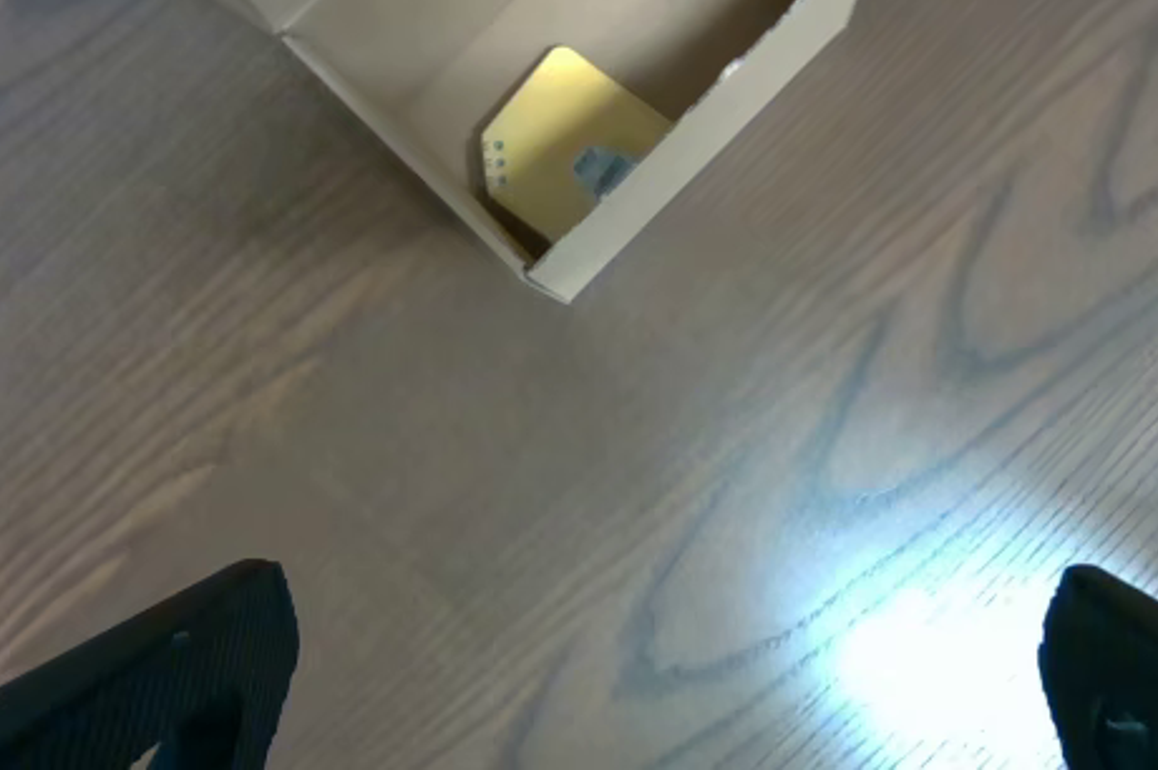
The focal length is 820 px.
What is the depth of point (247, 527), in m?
0.395
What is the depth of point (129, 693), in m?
0.068
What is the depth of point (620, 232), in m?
0.360
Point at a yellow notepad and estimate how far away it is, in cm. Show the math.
Pixel: (572, 111)
Opposite edges: (510, 210), (616, 82)
Span in pixels = sqrt((616 - 510)^2 + (210 - 82)^2) = 166 px
Physical span: about 7.9 cm
Distance = focal length * physical span / span in pixels = 820 * 7.9 / 166 = 39.0 cm
